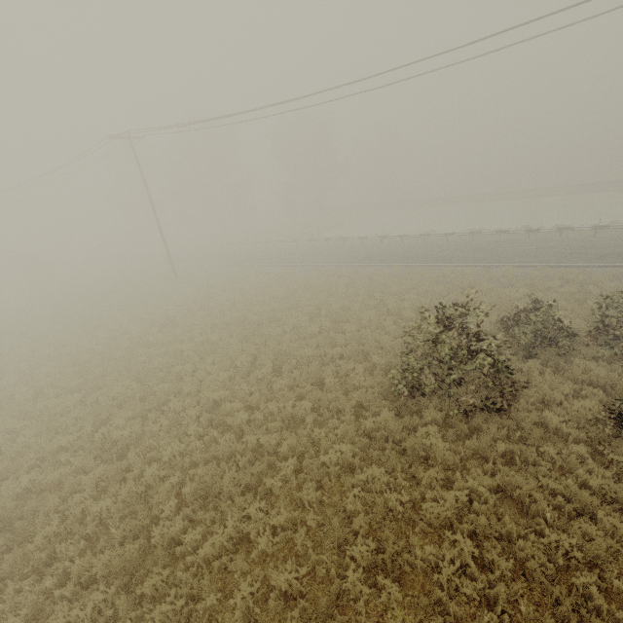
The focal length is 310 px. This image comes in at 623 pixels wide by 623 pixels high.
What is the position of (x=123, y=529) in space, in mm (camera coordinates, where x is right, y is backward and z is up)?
(-4363, -7215, -5039)

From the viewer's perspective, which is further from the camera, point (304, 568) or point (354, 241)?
point (354, 241)

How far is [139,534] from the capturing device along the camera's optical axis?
699 centimetres

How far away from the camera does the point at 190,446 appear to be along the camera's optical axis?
895cm

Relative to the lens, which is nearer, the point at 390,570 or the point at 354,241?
the point at 390,570

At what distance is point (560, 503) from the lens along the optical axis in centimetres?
641

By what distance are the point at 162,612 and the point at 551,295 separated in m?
17.8

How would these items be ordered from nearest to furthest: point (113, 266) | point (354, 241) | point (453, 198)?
point (354, 241)
point (113, 266)
point (453, 198)

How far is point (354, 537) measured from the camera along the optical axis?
648cm

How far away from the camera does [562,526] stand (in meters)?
6.13

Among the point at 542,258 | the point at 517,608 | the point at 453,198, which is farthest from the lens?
the point at 453,198

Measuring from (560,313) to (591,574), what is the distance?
24.5ft

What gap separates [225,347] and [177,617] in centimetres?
1058

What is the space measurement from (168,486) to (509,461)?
847 centimetres

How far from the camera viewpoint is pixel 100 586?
5754 mm

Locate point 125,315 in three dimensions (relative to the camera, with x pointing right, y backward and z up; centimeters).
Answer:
(-1242, -2075, -29)

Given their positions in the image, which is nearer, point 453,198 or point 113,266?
point 113,266

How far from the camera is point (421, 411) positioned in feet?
30.6

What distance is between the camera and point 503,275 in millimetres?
18453

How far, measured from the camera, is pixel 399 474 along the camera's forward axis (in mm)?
7188
